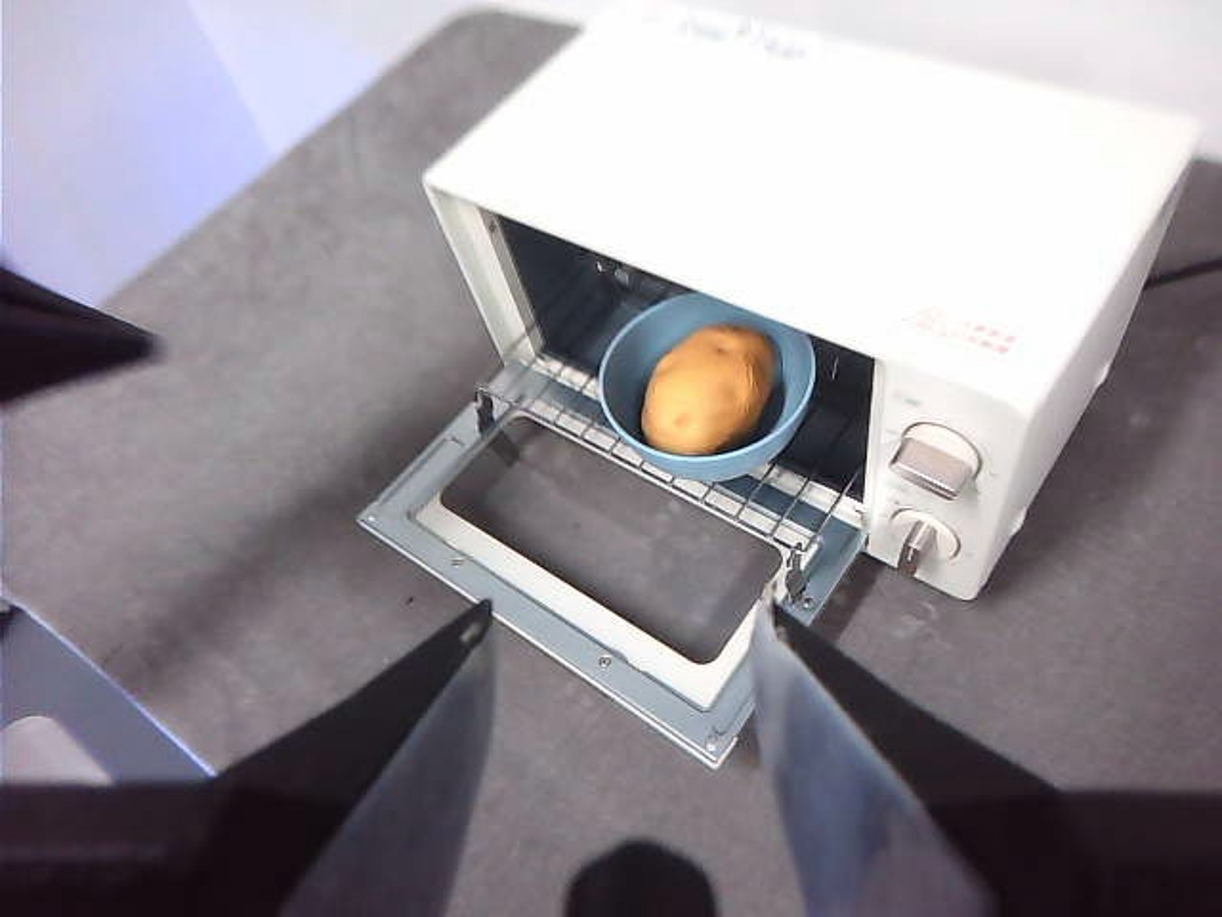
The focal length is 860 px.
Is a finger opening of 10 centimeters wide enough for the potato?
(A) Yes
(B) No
(A)
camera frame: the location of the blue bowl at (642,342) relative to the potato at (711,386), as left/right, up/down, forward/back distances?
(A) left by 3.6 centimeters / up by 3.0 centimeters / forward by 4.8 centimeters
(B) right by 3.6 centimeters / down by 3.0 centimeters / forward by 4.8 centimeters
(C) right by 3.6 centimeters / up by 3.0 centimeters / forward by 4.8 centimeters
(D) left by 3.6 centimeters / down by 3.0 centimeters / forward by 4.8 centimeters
(A)
